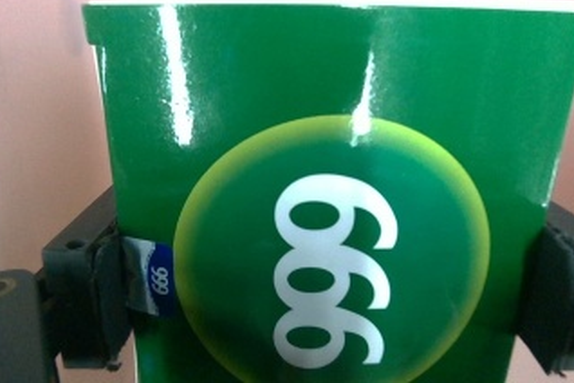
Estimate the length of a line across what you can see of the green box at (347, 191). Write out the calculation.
Actual size ≈ 7.5 cm
Opposite edges: (116, 191), (549, 191)
Size in the image = 549 - 116 = 433 px
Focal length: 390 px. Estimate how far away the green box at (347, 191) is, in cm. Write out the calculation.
Depth = focal length × actual size / size in the image = 390 × 7.5 / 433 = 6.8 cm
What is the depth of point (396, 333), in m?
0.073
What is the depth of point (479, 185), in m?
0.066
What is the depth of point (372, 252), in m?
0.068
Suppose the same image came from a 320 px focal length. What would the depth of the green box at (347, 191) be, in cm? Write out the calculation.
Depth = focal length × actual size / size in the image = 320 × 7.5 / 433 = 5.5 cm
